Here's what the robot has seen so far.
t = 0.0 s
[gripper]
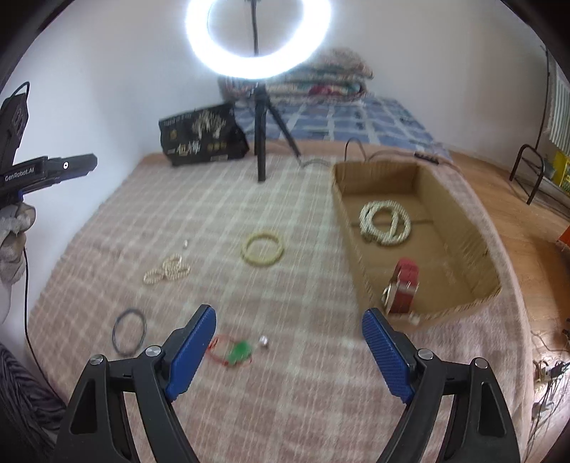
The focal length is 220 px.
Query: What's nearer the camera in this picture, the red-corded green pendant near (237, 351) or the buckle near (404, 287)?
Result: The buckle.
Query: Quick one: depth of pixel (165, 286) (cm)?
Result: ~26.8cm.
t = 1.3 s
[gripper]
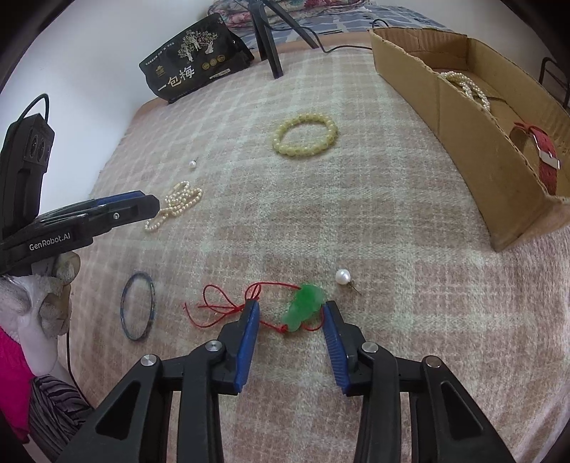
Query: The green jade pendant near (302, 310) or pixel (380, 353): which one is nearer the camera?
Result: Pixel (380, 353).
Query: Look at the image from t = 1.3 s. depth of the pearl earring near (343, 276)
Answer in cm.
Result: ~12.0cm.
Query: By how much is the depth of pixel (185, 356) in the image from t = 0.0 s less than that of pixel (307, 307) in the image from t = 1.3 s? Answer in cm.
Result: 5.0cm.
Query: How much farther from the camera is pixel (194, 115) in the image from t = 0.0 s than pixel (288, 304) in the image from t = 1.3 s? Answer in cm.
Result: 30.7cm.
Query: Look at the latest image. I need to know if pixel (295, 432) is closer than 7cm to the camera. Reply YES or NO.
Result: NO.
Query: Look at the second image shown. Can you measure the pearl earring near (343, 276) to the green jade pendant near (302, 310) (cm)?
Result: ~3.0cm.
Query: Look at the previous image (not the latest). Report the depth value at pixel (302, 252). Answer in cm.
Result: ~28.6cm.
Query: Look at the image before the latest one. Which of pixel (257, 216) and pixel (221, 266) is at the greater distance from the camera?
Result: Pixel (257, 216).
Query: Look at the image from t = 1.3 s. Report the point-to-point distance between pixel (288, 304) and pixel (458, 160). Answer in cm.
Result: ~15.5cm.
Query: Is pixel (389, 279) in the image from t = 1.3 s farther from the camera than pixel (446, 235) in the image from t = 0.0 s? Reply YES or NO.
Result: NO.
